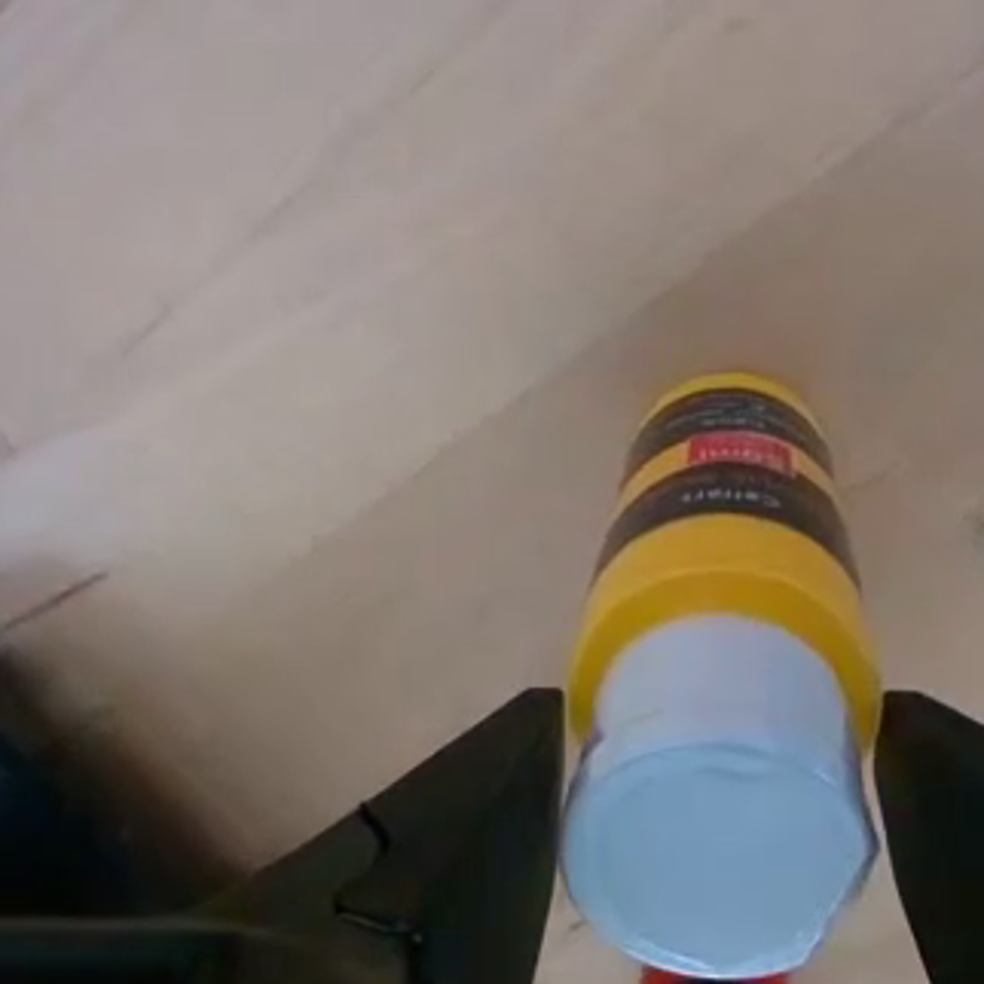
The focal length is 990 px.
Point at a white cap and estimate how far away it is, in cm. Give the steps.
Pixel: (716, 826)
Opposite edges: (683, 970), (774, 628)
Apparent span = √((774 - 683)² + (970 - 628)²) = 354 px
Physical span ≈ 3.3 cm
Distance = focal length × physical span / apparent span = 990 × 3.3 / 354 = 9.2 cm
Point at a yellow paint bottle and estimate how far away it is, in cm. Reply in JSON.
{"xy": [722, 670], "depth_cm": 9.2}
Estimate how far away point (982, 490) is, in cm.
16.9
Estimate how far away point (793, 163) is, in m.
0.150
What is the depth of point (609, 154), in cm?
15.2
